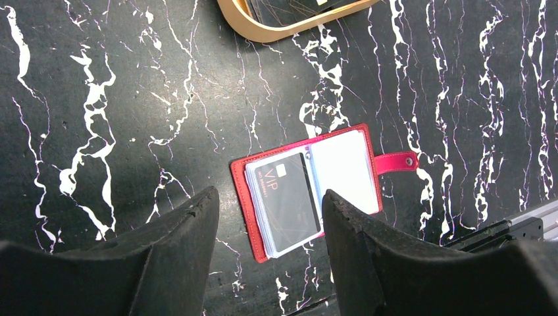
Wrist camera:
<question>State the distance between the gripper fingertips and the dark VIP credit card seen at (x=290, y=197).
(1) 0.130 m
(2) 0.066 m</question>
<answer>(1) 0.130 m</answer>
